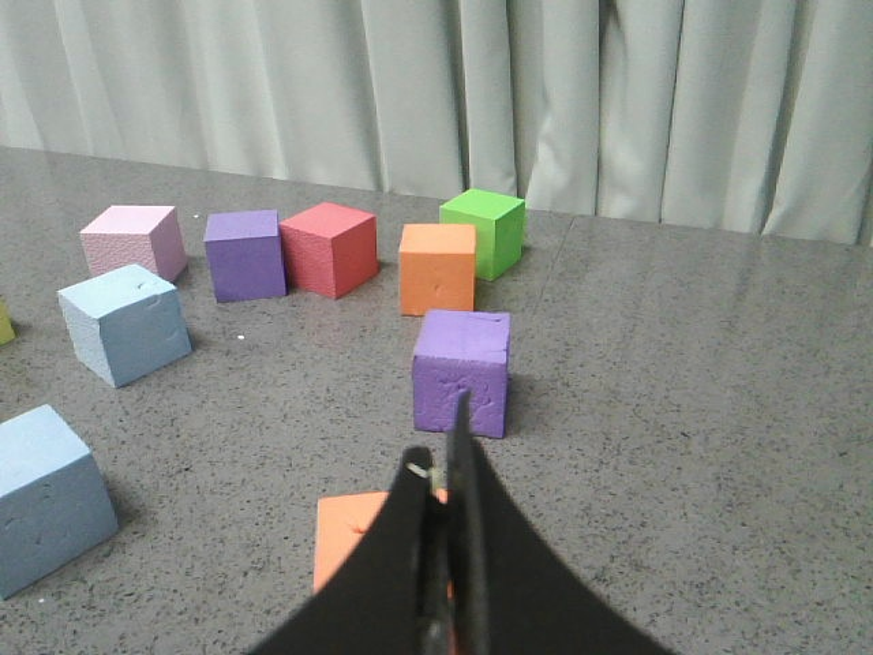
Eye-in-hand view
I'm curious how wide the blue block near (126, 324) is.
83 millimeters

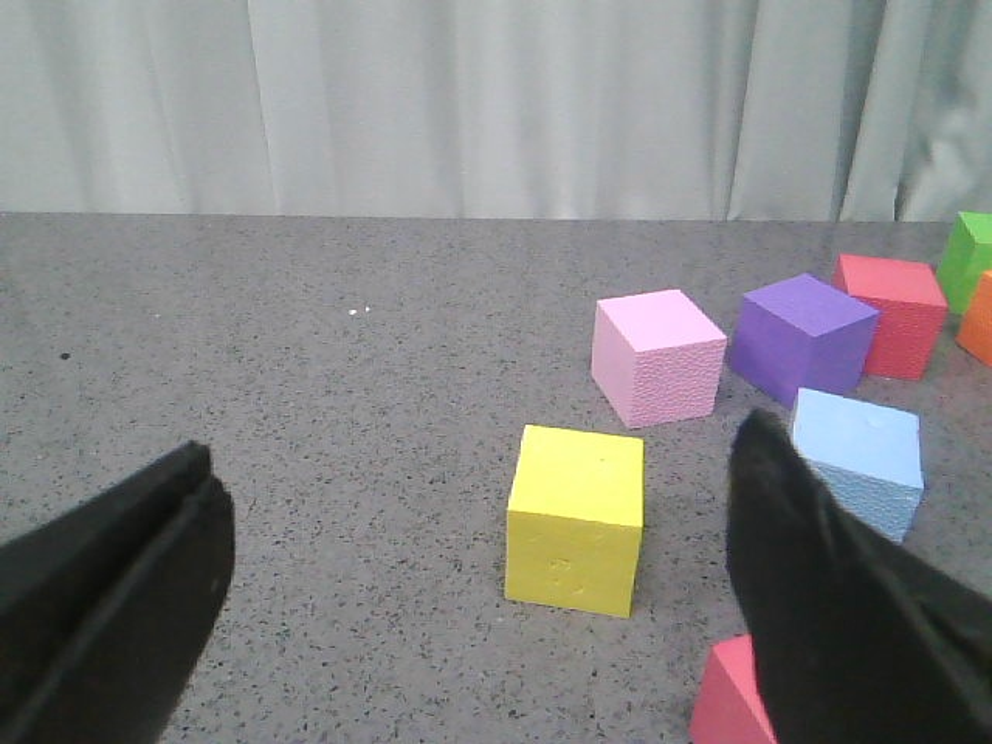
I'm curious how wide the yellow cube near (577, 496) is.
59 millimeters

